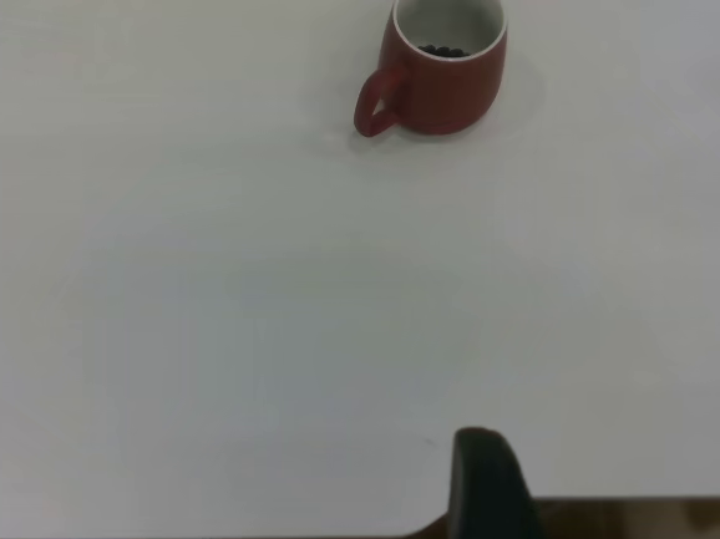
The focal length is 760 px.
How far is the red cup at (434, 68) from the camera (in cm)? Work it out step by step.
Real size ≈ 8.9 cm
Opposite edges: (378, 68), (503, 68)
Apparent size = 503 - 378 = 125 px
Distance = focal length * real size / apparent size = 760 * 8.9 / 125 = 54.1 cm
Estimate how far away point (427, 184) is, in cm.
57.3
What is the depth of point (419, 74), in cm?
52.7
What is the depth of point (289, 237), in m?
0.561
